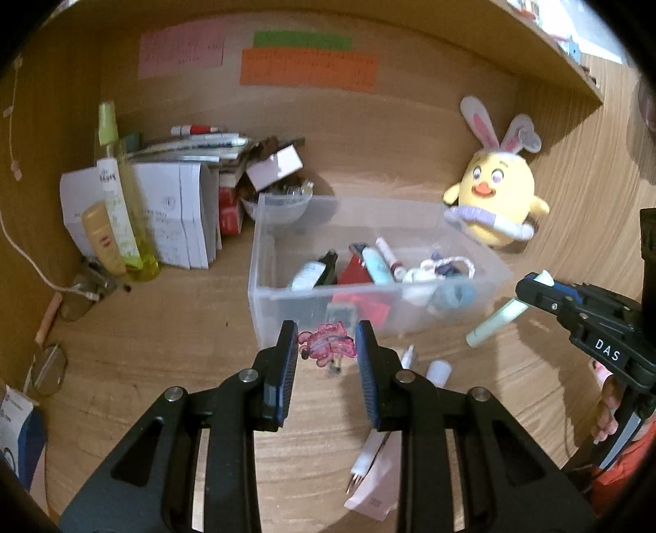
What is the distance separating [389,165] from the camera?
41.6 cm

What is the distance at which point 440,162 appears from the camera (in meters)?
0.42

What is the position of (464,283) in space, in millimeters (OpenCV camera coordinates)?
(121, 16, 201)

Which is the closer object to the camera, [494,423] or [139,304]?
[494,423]

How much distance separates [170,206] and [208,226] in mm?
55

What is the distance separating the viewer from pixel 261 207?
0.848 feet

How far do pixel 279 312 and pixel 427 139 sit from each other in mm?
400

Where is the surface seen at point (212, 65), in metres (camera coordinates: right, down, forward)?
(-0.170, -0.296, 0.256)

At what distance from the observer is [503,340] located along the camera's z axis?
9.39 inches

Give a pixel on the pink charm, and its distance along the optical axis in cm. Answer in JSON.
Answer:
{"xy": [326, 345], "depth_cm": 12.4}

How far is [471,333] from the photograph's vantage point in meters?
0.23

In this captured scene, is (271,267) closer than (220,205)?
Yes

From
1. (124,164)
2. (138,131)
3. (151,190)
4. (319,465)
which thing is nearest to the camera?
(319,465)

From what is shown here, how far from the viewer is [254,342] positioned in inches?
8.59

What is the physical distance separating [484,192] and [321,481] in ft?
1.45

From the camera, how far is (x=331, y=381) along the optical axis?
0.20 meters

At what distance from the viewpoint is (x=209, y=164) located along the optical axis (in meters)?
0.23

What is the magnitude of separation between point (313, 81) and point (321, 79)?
12 millimetres
